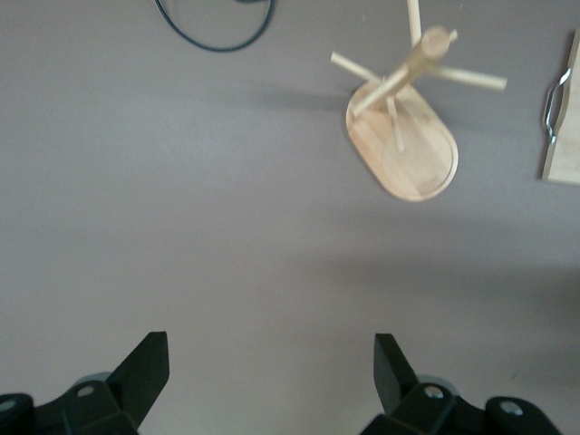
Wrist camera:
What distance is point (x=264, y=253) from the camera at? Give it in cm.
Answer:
About 62.6 centimetres from the camera.
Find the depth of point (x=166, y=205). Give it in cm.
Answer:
Approximately 61.9 centimetres.
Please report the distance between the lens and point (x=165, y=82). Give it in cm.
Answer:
Point (x=165, y=82) sits about 59.1 centimetres away.
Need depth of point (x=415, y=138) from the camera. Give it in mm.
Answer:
Approximately 586 millimetres.
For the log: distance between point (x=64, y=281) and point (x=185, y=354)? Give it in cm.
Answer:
roughly 26.1 centimetres
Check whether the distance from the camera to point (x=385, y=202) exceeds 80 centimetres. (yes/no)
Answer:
no
